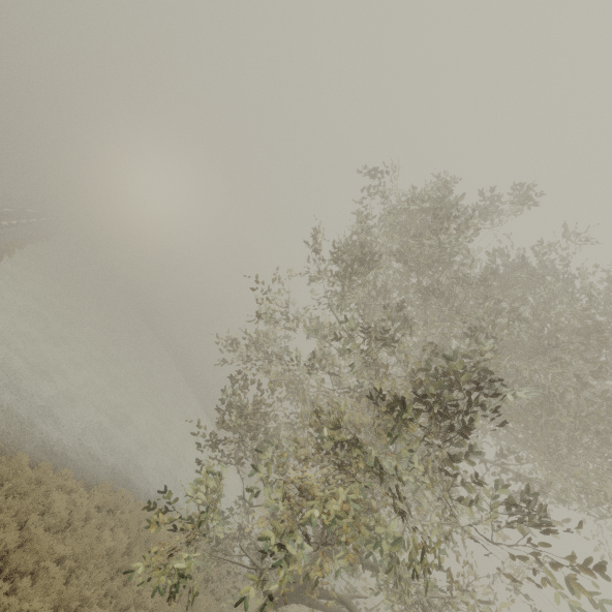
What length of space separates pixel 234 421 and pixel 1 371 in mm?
12194

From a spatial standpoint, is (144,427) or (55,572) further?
(144,427)

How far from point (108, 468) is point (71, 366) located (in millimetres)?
9763

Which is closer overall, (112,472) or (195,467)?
(112,472)

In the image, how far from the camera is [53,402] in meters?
16.2

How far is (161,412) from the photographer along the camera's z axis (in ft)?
95.9

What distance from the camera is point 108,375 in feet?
85.2

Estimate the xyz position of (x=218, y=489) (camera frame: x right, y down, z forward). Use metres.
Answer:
(-2.08, 4.38, 7.92)

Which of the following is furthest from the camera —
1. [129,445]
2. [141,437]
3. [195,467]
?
[195,467]

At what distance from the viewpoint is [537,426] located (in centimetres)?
872

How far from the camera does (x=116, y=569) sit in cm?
1052

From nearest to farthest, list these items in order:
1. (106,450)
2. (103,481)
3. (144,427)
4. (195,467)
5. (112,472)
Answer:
(103,481) < (112,472) < (106,450) < (144,427) < (195,467)

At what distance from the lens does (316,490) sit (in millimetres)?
5258

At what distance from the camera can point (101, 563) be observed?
33.6ft

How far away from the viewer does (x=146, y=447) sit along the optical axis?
20671mm

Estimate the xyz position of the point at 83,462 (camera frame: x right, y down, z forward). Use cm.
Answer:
(-933, 657, 1404)

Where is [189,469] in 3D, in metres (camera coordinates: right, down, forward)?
(-8.24, 11.63, 23.62)

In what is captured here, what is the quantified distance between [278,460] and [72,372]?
20520 millimetres

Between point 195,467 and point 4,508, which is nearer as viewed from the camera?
point 4,508
